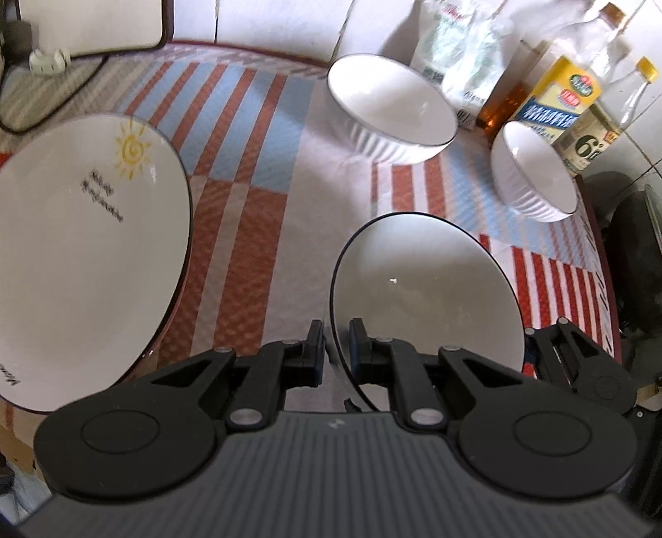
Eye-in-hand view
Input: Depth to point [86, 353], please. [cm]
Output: 13.3cm.
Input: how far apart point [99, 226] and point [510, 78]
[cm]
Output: 44.3cm.
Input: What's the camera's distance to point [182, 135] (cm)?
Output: 22.8cm.
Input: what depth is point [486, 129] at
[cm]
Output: 35.1cm.
